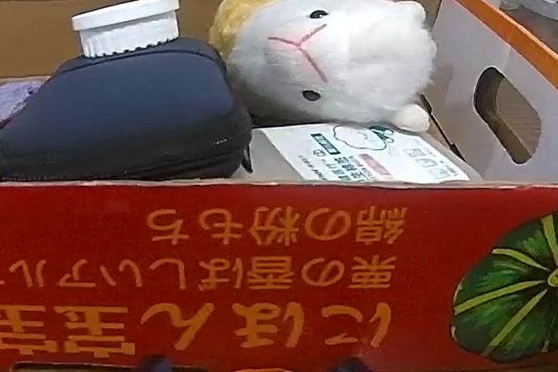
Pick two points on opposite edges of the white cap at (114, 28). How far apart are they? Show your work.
Physical span: about 3.7 cm
Opposite edges: (79, 37), (175, 15)
Span in the image = sqrt((175 - 79)^2 + (37 - 15)^2) = 98 px
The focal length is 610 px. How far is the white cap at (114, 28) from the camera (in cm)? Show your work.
Distance = focal length * physical span / span in the image = 610 * 3.7 / 98 = 23.0 cm
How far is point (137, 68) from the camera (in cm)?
18.1
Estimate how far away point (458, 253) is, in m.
0.144
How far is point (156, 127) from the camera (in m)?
0.148
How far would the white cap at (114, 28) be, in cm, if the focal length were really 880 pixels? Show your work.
Distance = focal length * physical span / span in the image = 880 * 3.7 / 98 = 33.2 cm
